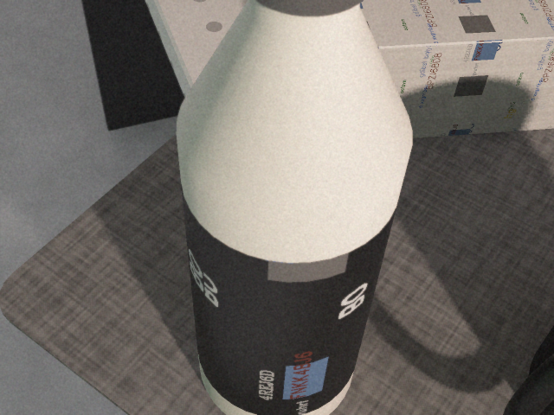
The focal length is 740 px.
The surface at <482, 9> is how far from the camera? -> 367 mm
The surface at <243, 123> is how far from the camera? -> 179 mm
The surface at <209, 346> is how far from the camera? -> 263 mm
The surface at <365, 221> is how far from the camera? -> 197 mm
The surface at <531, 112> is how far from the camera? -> 394 mm
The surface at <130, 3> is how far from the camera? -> 1061 mm
